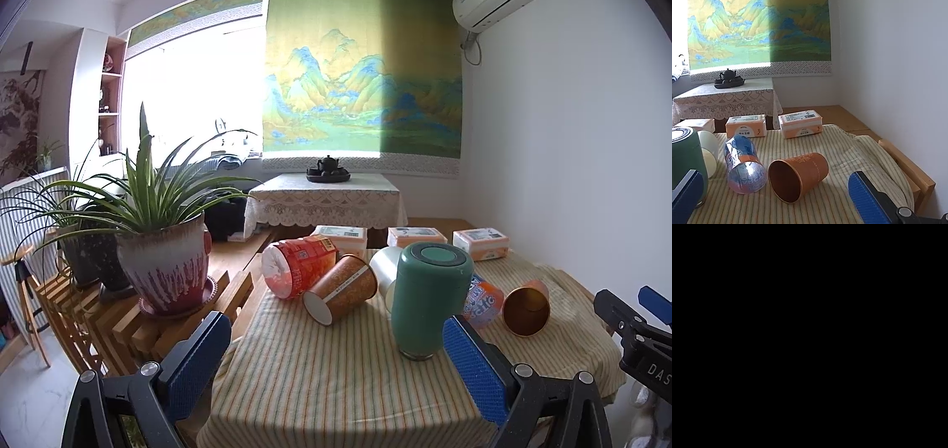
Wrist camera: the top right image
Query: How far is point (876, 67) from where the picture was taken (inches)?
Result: 48.8 in from the camera.
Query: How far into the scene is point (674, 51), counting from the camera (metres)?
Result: About 1.973 m.
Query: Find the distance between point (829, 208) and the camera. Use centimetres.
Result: 25.7 cm, roughly.
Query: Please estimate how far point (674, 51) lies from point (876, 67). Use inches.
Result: It's about 98.2 in.
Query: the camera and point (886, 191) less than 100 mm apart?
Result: no
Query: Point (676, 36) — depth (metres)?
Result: It's roughly 1.910 m from the lens.
